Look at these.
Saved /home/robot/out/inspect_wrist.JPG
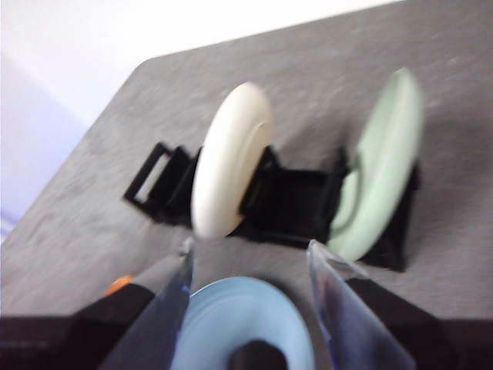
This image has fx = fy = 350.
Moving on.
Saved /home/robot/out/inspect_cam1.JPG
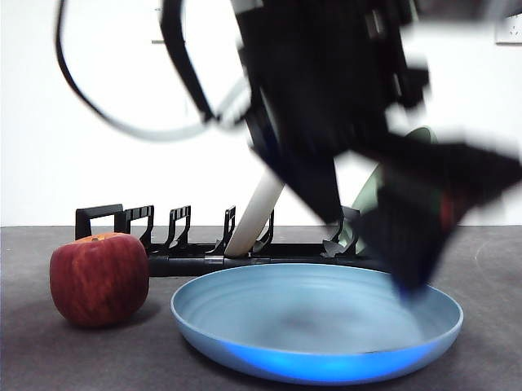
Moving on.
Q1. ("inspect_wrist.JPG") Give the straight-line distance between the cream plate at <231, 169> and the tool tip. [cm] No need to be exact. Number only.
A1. 22

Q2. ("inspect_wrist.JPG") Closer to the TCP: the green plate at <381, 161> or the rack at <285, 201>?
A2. green plate

